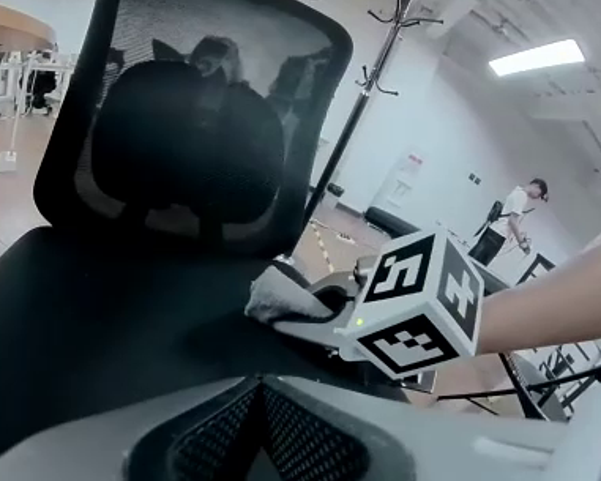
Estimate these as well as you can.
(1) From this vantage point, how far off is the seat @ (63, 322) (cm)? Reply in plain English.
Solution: It's about 14.6 cm away.
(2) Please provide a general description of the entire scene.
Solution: A black office chair occupies the foreground, and an arm extends from the right with a marker-covered cube near the hand, alongside a light grey cloth. Behind the chair is a bright indoor room with pale walls, a coat stand and a lit ceiling fixture. A person wearing a dark cap and a white shirt stands in the background.
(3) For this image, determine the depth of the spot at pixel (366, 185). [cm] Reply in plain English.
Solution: That's 330.6 cm.
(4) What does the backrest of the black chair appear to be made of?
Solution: Black mesh fabric
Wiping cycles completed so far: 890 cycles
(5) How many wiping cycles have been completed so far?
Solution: A total of 890 wiping cycles have been completed so far.
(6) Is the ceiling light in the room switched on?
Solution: Yes, it is on.
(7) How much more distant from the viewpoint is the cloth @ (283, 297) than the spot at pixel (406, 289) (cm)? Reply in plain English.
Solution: Depth difference is 9.2 cm.
